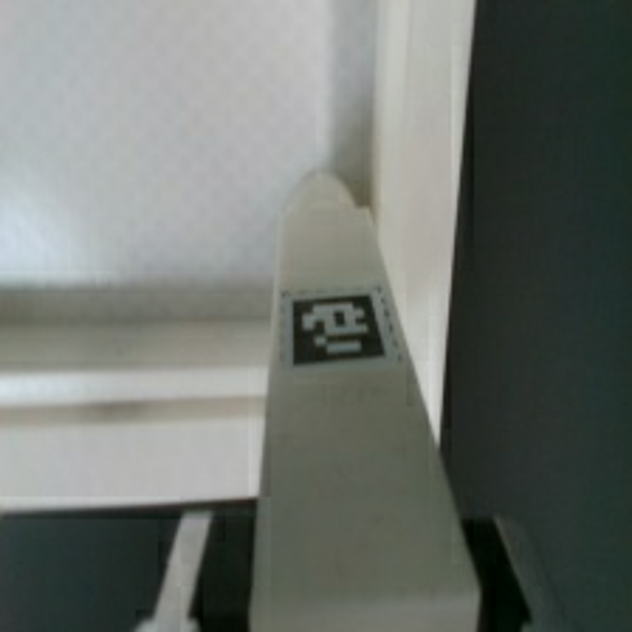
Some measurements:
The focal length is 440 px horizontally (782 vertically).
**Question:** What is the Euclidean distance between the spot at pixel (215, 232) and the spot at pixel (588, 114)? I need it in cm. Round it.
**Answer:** 15 cm

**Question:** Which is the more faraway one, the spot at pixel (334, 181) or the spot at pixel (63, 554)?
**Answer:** The spot at pixel (63, 554)

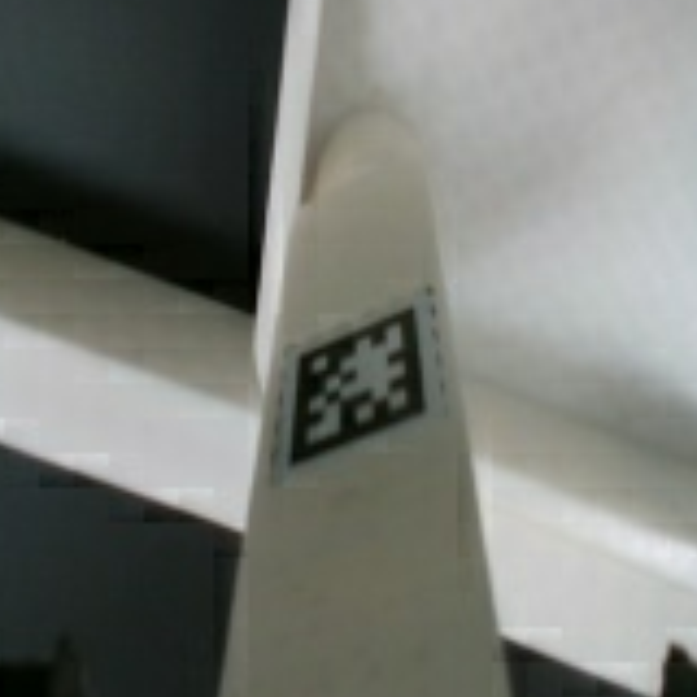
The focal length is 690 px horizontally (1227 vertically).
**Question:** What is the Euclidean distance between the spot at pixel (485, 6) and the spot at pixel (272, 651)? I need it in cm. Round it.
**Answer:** 12 cm

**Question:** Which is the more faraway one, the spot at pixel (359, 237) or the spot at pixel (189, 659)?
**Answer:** The spot at pixel (189, 659)

